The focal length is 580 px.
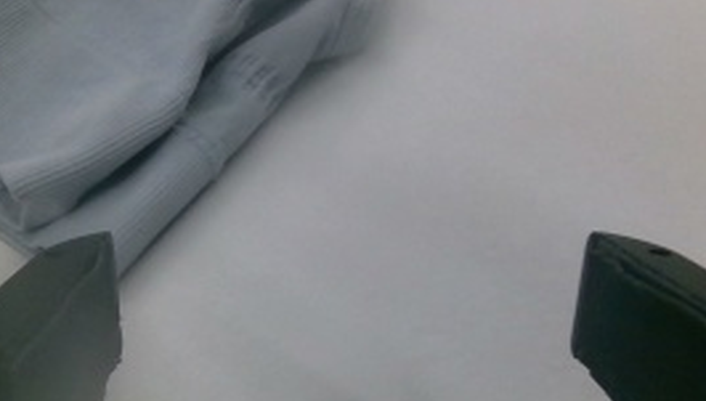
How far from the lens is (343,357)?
146mm

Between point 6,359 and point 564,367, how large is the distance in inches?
4.95

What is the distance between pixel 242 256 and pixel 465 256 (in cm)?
6.4

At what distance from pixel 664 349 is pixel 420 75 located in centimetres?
15.9

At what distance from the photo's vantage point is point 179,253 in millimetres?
168

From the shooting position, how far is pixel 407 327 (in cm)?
15.2

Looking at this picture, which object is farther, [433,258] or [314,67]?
[314,67]

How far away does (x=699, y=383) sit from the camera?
0.07m

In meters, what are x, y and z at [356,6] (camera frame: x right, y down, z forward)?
(0.001, -0.072, 0.220)

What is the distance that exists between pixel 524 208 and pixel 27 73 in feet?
0.54

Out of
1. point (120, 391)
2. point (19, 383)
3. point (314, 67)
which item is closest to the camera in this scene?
point (19, 383)

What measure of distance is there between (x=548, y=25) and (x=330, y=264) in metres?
0.15

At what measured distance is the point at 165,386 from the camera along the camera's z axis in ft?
0.46

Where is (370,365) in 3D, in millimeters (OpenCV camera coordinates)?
(4, 41, 145)

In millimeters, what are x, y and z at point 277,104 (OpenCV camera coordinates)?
(-27, -34, 206)

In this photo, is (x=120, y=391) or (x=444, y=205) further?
(x=444, y=205)

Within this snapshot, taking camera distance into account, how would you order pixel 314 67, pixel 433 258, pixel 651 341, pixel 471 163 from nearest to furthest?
pixel 651 341, pixel 433 258, pixel 471 163, pixel 314 67

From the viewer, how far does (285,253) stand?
0.551 feet

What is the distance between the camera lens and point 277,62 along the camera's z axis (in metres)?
0.20

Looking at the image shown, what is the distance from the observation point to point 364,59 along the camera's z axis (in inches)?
9.10

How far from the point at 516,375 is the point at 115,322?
9.8 centimetres

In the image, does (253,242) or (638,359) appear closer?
(638,359)

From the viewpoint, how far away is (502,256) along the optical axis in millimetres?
167
